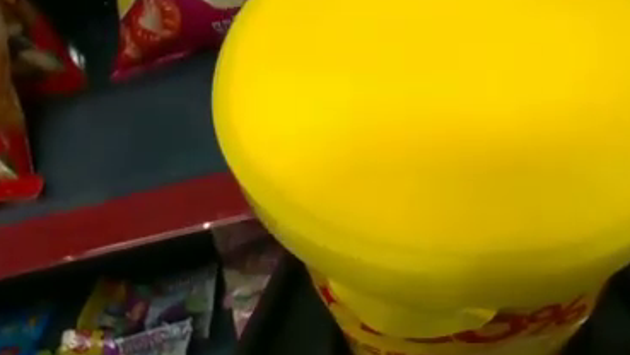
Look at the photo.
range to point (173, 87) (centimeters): 53
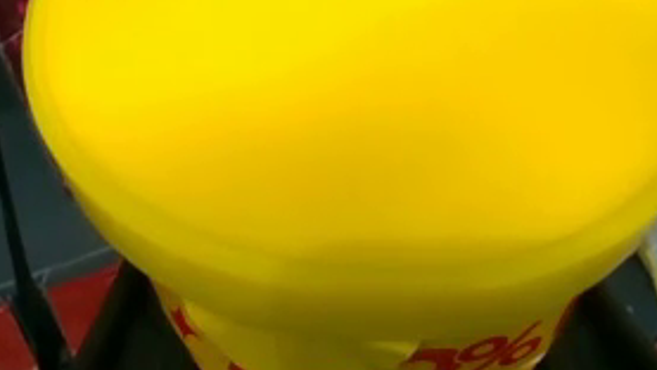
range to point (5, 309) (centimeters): 35
